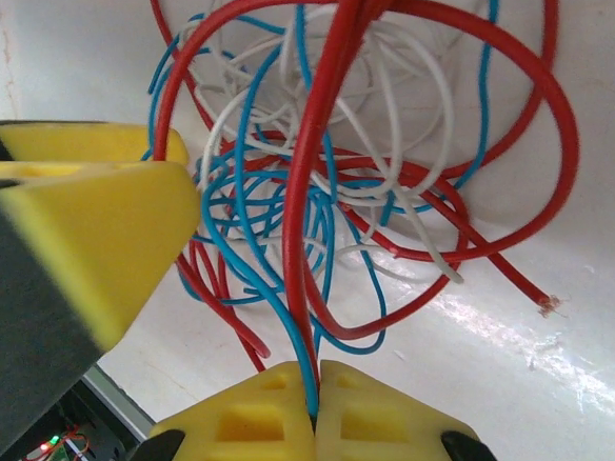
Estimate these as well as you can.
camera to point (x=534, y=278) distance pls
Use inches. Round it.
5
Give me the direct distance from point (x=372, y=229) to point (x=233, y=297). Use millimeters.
85
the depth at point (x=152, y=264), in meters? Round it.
0.08
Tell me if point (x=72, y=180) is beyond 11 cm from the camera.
No.
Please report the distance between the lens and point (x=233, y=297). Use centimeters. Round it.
19
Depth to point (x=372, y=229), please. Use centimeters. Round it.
14
